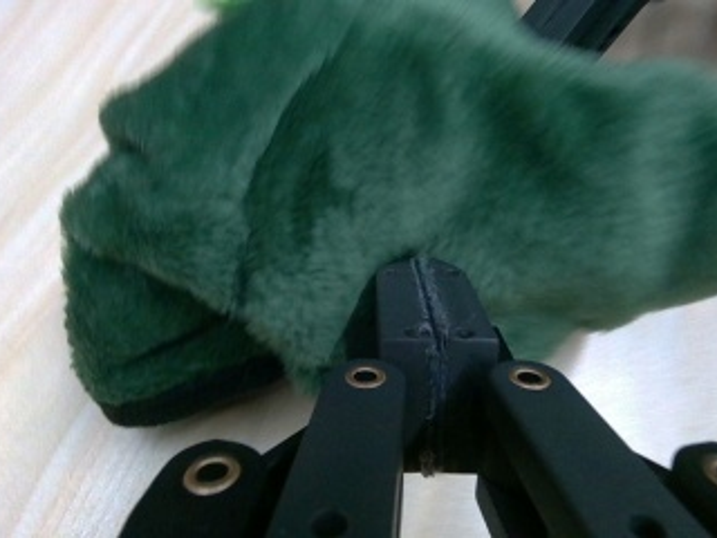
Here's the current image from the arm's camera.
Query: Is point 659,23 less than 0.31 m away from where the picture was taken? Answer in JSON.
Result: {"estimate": true}
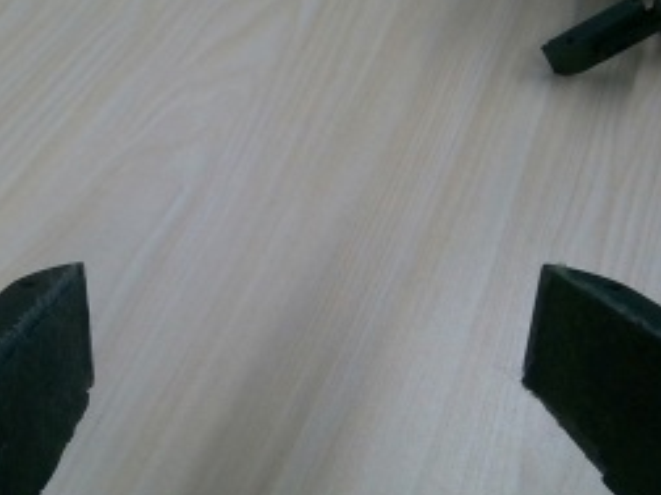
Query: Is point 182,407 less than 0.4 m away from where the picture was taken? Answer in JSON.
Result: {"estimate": true}
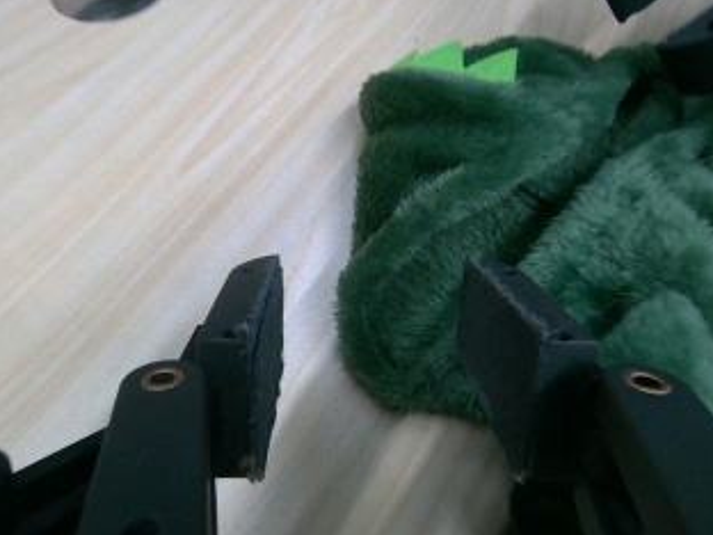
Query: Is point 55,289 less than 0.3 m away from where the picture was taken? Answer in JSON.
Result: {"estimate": true}
